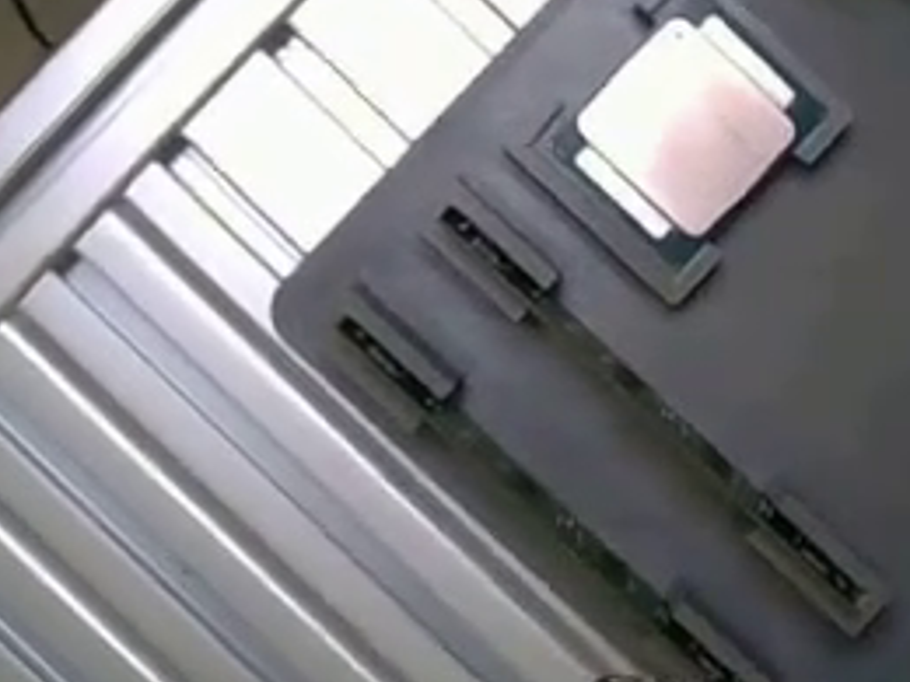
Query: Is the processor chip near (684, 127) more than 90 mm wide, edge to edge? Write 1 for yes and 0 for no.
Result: 0
